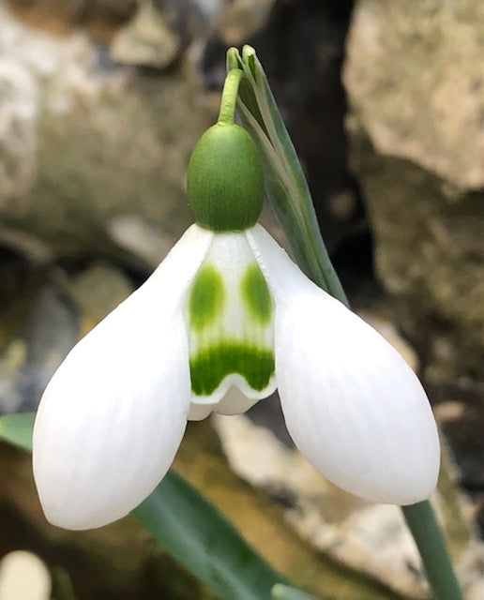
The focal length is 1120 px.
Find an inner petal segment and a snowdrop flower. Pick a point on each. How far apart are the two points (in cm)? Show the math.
Inner petal segment: at (229, 327), depth ≈ 7.5 cm
Snowdrop flower: at (222, 349), depth ≈ 7.5 cm
Gap across the image ≈ 0.2 cm
Depth gap = 7.5 − 7.5 = 0.0 cm
Straight-line distance = √(gap across the image² + depth gap²) = √(0.2² + 0.0²) = 0.2 cm
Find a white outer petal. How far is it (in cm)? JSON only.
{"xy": [120, 400], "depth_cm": 6.9}
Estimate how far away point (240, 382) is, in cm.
7.6
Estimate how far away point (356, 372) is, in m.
0.069
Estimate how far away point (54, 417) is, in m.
0.070
